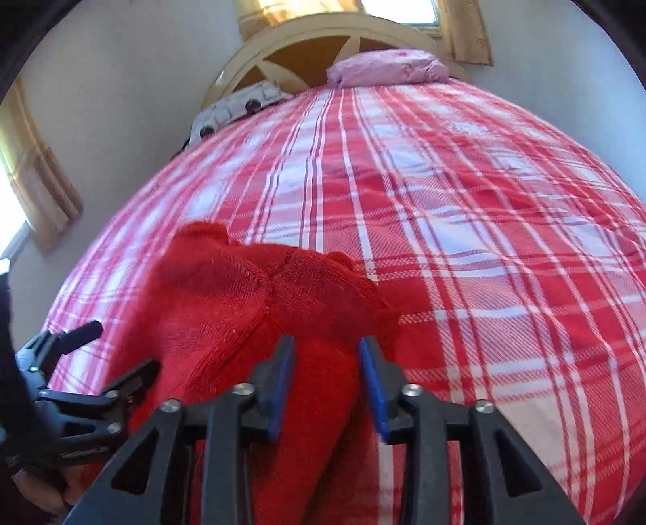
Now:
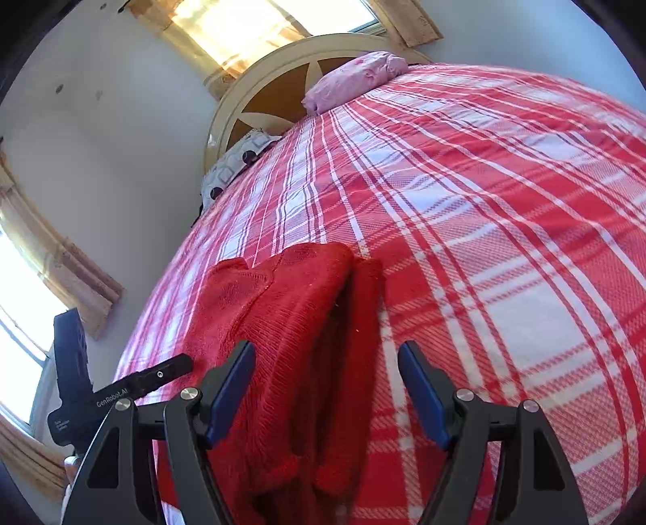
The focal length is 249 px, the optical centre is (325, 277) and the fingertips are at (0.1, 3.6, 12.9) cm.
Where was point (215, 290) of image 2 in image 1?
[182, 258]
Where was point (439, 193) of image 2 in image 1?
[471, 240]
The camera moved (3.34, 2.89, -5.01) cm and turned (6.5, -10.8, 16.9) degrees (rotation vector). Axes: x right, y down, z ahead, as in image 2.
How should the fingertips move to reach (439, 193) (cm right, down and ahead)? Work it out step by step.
Same point in image 1: (471, 240)
Lens distortion: noticeable, but triangulation still works here
Corrected for the turn = (471, 240) rotated by (-6.5, 10.8, -16.9) degrees = (522, 212)
Shift in x = 522 − 439 = 83 px
Pixels from centre = 522 − 325 = 197 px
Depth = (focal length × move right − pixels from centre × move ahead) / shift = (249 × 3.34 − 197 × (-5.01)) / 83 = (831.66 − (-986.97)) / 83 = 1818.63 / 83 = 21.9 cm
Right of the camera ≈ 11.4 cm
Down from the camera ≈ -8.4 cm
From the fingertips = (right, down, depth) − fingertips = (11.4, -8.4, 21.9) − (0.1, 3.6, 12.9) = (11.3, -12.0, 9.0) cm
If I closed now, would that point be between the fingertips? no
